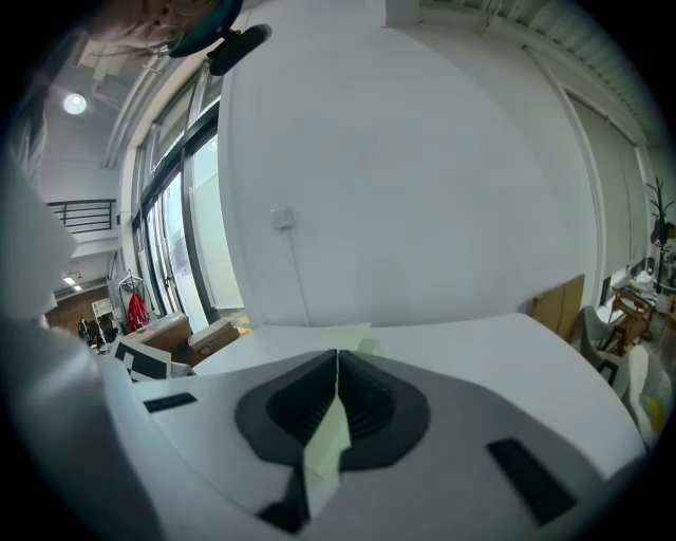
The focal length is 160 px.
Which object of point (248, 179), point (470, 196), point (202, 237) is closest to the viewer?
point (470, 196)

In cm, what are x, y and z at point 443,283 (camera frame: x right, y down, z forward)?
(40.0, 4.7, 55.4)

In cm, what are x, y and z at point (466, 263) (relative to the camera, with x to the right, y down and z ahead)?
(48.7, -3.1, 52.0)

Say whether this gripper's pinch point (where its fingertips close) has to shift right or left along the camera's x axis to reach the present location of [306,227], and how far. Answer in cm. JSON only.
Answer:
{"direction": "left", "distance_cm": 13.4}

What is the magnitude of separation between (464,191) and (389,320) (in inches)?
23.42

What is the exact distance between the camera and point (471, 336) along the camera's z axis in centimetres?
37.7

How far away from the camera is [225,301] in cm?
134.4

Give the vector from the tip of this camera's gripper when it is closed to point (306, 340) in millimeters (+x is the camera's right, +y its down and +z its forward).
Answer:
(-124, 218, 480)

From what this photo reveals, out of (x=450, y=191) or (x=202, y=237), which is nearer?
(x=450, y=191)

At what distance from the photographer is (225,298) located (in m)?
1.332

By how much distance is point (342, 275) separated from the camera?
65.0cm

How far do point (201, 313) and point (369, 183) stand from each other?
2.017m

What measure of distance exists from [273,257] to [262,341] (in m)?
0.387

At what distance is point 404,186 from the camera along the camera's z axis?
0.528 m

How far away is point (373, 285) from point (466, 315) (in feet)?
1.378

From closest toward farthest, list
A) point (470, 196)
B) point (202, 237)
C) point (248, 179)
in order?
point (470, 196) < point (248, 179) < point (202, 237)

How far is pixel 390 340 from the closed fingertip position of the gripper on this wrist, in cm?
45.0

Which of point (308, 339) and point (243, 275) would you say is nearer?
point (308, 339)

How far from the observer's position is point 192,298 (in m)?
1.441

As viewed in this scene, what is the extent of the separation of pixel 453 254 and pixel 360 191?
1.406 ft

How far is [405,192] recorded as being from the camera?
1.745 feet

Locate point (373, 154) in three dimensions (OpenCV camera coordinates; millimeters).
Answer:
(129, -455, 529)

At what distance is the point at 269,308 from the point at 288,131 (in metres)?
0.876

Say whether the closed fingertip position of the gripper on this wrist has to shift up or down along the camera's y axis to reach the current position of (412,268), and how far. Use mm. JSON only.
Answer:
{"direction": "up", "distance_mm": 64}

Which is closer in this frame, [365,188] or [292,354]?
[292,354]

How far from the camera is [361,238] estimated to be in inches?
23.73

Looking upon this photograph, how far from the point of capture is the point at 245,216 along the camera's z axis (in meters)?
0.712
